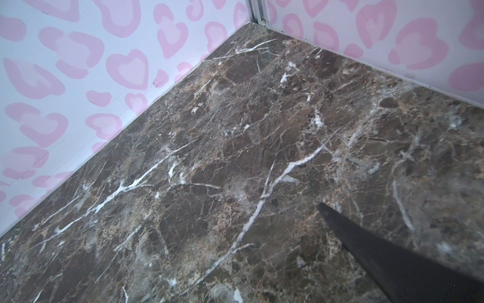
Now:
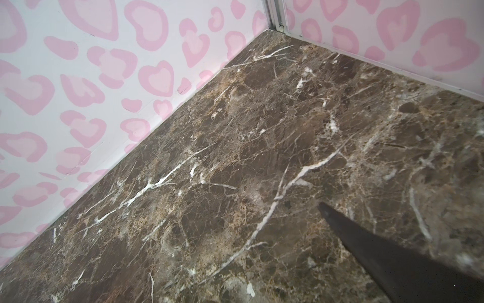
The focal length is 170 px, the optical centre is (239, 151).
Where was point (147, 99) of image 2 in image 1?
[117, 92]
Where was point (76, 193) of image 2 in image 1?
[31, 201]
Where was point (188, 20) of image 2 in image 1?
[163, 5]
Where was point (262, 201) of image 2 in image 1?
[248, 200]
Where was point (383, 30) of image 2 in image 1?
[362, 27]
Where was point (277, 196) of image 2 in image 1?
[263, 194]
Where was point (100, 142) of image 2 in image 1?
[60, 140]
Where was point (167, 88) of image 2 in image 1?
[141, 80]
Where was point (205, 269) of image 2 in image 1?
[187, 277]
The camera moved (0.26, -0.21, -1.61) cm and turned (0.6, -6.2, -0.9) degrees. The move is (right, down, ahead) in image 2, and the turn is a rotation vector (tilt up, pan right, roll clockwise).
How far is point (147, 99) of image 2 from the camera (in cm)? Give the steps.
Match in image 1: (117, 92)
Lens distortion: small
Corrected for the turn = (117, 92) rotated by (-0.6, 6.2, 0.9) degrees = (144, 96)
Shift in x = 144 - 147 = -3 px, too small to triangulate
Estimated depth ~ 41.8 cm
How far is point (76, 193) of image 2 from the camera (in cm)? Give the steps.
Match in image 1: (31, 201)
Lens distortion: small
Corrected for the turn = (31, 201) rotated by (-0.6, 6.2, 0.9) degrees = (71, 194)
Shift in x = 71 - 76 = -5 px, too small to triangulate
Estimated depth ~ 44.6 cm
